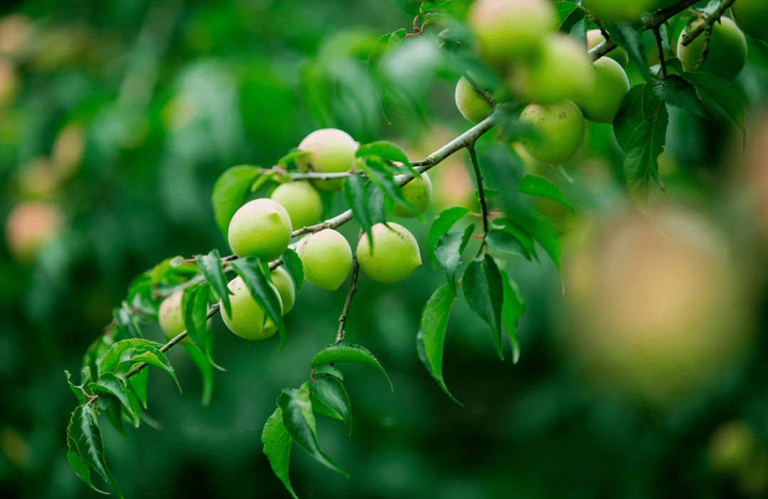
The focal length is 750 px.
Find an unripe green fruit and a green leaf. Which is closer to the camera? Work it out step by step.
Unripe green fruit: pixel (555, 72), depth: about 30.5 cm
Green leaf: pixel (434, 333), depth: about 38.6 cm
Compare the depths: 30.5 < 38.6
Closer: unripe green fruit
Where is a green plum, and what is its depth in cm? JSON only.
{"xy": [719, 50], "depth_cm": 42.3}
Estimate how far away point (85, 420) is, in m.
0.355
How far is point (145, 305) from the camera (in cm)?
49.6
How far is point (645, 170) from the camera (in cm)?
37.4
